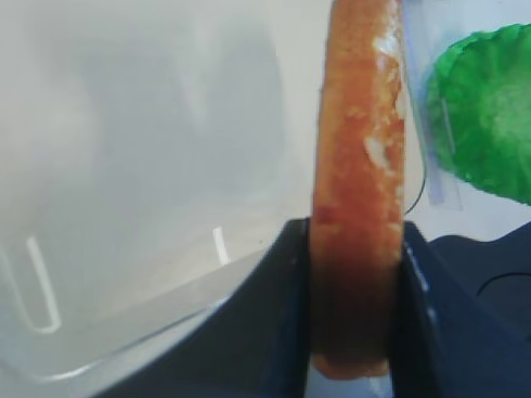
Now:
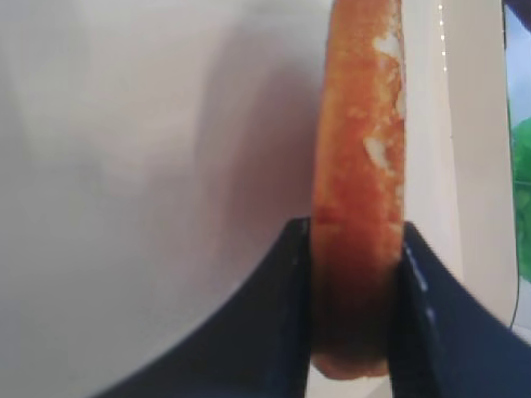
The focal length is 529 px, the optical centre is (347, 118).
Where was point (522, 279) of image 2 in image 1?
[439, 169]
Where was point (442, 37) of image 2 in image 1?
hidden
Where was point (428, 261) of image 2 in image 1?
on the gripper
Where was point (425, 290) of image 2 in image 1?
on the gripper
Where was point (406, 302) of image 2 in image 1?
on the gripper
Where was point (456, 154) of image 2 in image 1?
hidden
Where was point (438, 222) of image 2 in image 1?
hidden
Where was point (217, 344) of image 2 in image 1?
on the gripper
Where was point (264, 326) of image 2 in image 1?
on the gripper
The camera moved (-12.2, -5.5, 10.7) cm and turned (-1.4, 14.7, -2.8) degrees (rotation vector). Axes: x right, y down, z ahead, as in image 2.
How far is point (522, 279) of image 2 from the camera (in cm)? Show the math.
Match in image 1: (439, 169)
Lens distortion: small
With the camera's turn undone = (439, 169) rotated by (1.4, -14.7, 2.8) degrees = (300, 157)
Disparity in x = 300 - 522 = -222 px
Pixels from centre = 300 - 347 = -47 px
Depth = (focal length × move right - pixels from centre × move ahead) / disparity = (529 × (-12.2) - (-47) × 10.7) / (-222) = (-6453.8 - (-502.9)) / (-222) = -5950.9 / (-222) = 26.8 cm
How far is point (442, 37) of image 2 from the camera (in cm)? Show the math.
Match in image 1: hidden, so can't triangulate
Depth ≈ 23.2 cm
